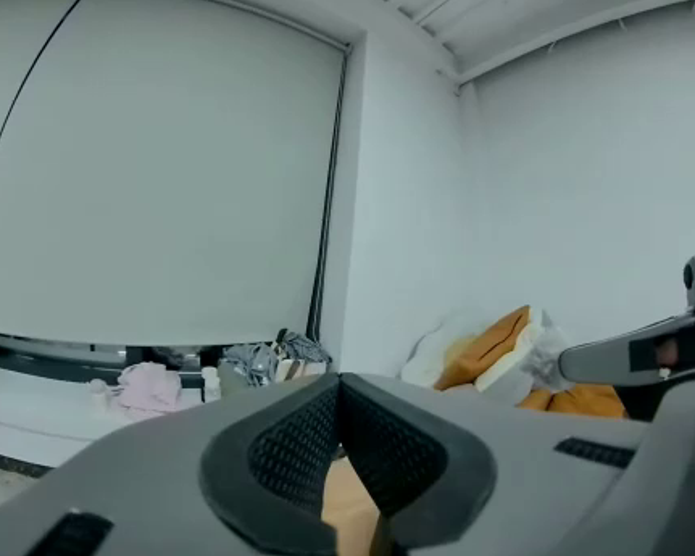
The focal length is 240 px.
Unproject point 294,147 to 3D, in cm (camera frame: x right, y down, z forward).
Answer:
(-27.4, -67.2, 113.2)

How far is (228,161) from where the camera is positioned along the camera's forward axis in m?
0.957

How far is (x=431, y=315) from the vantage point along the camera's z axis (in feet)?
4.620

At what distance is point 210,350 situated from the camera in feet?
3.698

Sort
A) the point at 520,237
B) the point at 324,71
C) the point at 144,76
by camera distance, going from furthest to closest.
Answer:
1. the point at 520,237
2. the point at 324,71
3. the point at 144,76

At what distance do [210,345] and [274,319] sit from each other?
0.334 meters

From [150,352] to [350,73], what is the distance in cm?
186.7

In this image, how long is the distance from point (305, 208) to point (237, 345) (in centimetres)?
75.5

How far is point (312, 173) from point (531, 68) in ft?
5.750

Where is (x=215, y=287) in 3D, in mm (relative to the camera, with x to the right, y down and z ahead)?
(-581, 49, 995)

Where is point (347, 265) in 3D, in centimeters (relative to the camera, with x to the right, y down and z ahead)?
(0.0, -5.9, 112.3)

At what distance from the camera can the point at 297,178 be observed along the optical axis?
1167 millimetres

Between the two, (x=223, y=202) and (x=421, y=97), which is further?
(x=421, y=97)

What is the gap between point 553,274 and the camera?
1158mm

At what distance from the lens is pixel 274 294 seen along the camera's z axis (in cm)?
116.6

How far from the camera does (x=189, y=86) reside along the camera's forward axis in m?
0.788

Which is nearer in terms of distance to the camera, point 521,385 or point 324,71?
point 521,385

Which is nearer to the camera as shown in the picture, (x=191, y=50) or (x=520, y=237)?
(x=191, y=50)

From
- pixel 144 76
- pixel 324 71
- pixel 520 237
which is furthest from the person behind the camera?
pixel 520 237

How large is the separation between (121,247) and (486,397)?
149.2 centimetres

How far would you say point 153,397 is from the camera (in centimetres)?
75.5

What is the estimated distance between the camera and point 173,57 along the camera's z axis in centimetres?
71.1

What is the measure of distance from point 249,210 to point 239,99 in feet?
1.837
